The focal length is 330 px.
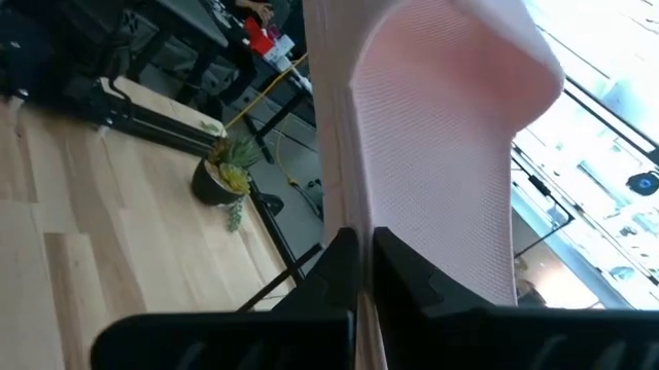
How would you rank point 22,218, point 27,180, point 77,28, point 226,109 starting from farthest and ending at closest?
1. point 226,109
2. point 77,28
3. point 27,180
4. point 22,218

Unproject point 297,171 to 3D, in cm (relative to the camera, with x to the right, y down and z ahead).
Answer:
(-46.1, -16.6, 388.6)

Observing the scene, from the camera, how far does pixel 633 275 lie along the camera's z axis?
3.628 meters

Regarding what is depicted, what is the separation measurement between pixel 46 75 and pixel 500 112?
0.575 m

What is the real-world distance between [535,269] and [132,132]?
4657mm

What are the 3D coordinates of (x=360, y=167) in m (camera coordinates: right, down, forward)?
(0.008, -0.006, 0.115)

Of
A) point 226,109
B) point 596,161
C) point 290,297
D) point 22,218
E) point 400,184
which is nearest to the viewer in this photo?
point 290,297

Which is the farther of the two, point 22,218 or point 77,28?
point 77,28

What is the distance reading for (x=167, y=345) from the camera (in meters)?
0.035

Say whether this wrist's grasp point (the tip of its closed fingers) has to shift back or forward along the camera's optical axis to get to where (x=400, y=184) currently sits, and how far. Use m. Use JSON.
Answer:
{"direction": "forward", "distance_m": 0.057}

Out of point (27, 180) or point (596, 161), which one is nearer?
point (27, 180)

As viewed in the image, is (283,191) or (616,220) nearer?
(283,191)

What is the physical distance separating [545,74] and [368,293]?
19.4cm

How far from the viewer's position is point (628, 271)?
365.1 centimetres

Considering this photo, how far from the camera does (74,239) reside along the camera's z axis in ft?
1.233

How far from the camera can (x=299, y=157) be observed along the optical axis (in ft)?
14.014

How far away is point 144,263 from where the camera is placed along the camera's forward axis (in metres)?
0.428

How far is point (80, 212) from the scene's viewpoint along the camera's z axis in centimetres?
40.5

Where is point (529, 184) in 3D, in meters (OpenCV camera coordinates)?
(2.412, -0.011, 4.127)

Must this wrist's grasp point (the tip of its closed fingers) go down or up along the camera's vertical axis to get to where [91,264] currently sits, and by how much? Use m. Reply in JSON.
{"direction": "down", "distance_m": 0.071}

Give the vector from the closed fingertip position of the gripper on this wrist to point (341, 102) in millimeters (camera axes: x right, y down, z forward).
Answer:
(-9, -50, 15)

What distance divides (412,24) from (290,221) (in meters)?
2.874

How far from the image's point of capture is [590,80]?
296.9 cm

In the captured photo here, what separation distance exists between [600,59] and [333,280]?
3869mm

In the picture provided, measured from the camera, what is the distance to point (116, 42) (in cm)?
45.1

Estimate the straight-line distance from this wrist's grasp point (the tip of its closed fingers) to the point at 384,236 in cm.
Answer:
1.4

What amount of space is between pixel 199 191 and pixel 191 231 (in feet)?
0.303
